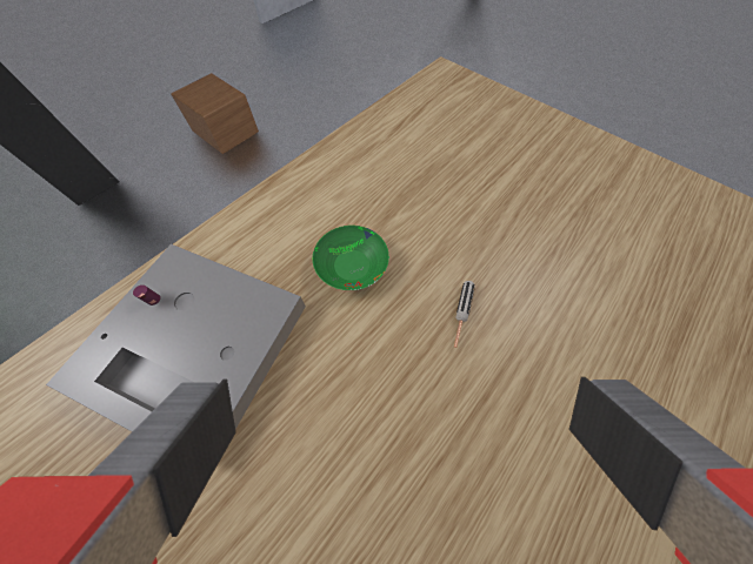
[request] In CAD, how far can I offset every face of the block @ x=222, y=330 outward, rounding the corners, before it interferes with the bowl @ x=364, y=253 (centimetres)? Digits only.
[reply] 3
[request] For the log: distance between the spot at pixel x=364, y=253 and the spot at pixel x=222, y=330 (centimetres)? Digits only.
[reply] 21
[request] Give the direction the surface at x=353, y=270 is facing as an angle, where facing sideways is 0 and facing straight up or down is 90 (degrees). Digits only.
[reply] 90
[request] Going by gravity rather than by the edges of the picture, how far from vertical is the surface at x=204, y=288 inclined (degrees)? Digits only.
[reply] 90
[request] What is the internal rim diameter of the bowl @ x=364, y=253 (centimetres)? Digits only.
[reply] 10
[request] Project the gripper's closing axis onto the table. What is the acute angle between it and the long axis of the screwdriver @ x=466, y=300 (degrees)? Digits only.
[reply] 71
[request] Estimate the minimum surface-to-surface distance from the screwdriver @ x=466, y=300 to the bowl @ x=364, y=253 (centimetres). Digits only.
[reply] 10
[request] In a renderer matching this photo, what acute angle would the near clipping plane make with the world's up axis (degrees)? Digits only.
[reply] 63
